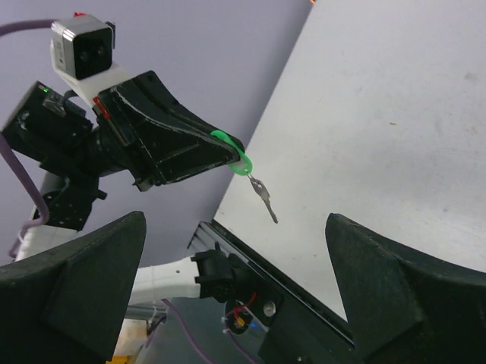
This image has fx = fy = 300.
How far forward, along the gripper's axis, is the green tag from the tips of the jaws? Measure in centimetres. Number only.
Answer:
9.8
